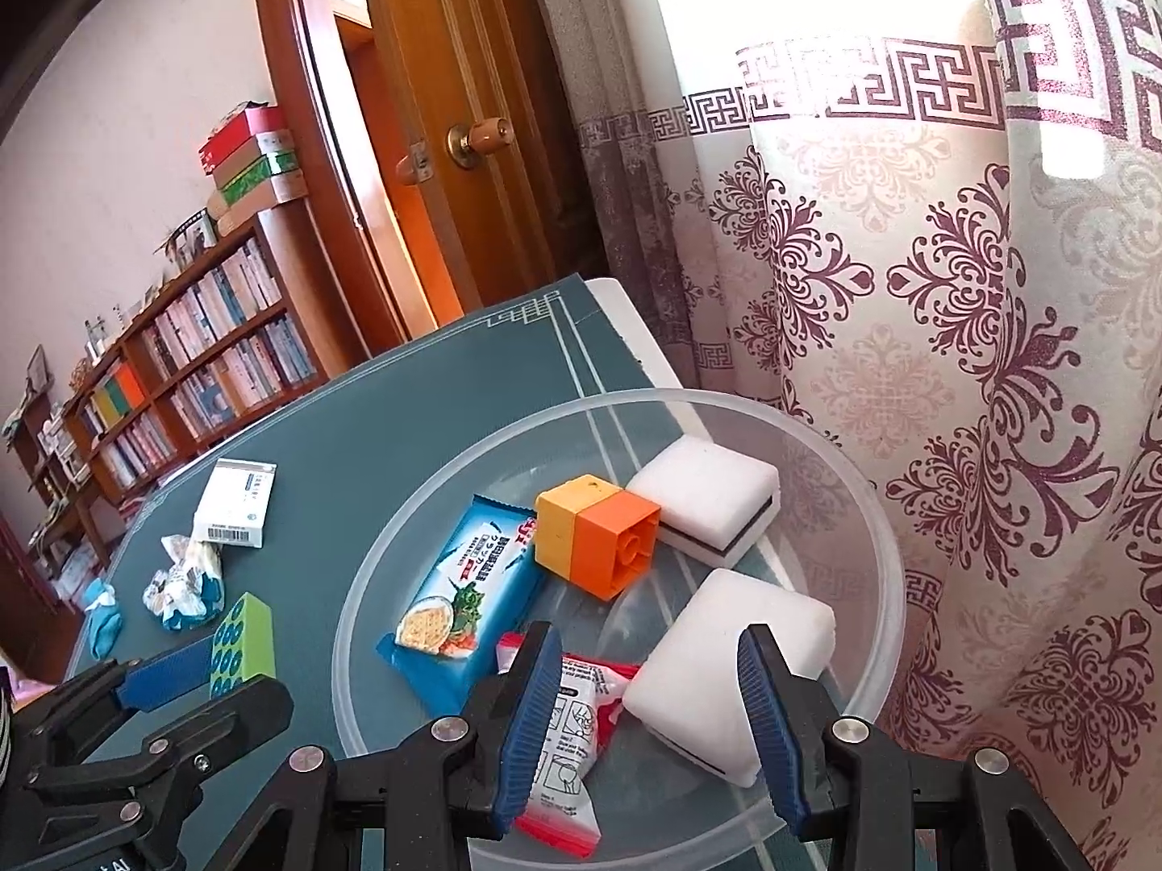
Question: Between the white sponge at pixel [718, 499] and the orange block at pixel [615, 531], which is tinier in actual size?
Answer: the orange block

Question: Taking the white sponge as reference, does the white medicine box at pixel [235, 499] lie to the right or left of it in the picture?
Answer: left

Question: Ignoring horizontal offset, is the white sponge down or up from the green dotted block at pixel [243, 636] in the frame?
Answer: up

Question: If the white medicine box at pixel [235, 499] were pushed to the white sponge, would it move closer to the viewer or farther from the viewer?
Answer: closer

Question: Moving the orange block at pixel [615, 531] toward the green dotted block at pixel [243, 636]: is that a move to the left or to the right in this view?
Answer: left

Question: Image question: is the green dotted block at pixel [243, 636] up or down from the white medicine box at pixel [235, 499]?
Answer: down

